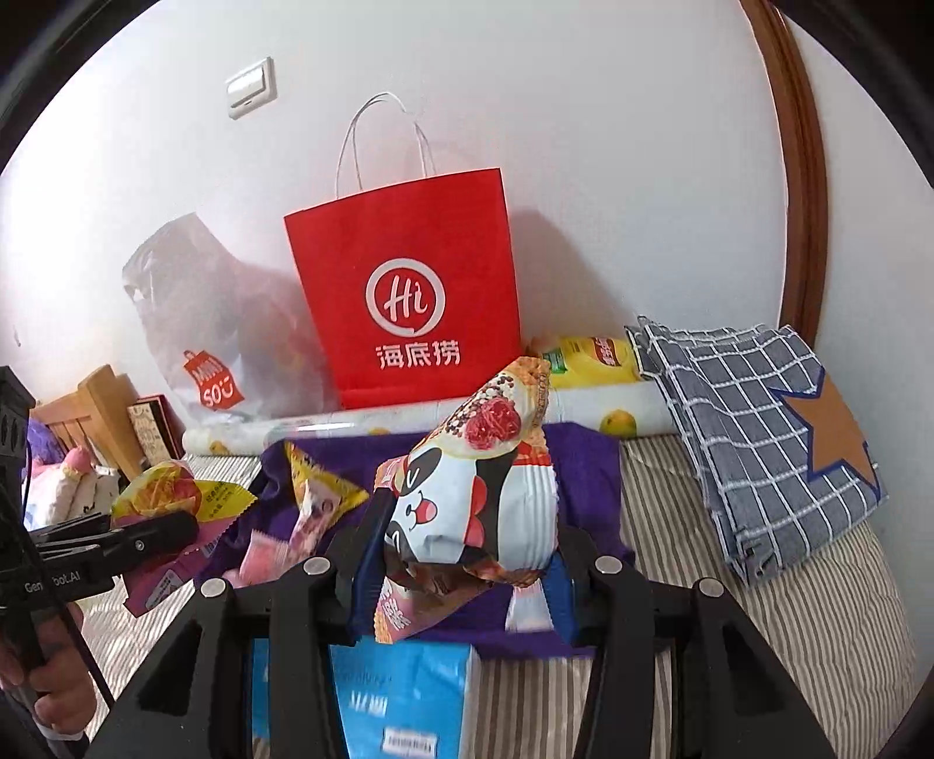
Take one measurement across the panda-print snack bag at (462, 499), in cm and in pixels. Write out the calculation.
True span ≈ 4.5 cm
Endpoints: (397, 499), (557, 500)
Span in pixels = sqrt((557 - 397)^2 + (500 - 499)^2) = 160 px
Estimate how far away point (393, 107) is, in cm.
33.0
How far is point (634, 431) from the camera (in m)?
0.338
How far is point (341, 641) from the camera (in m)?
0.065
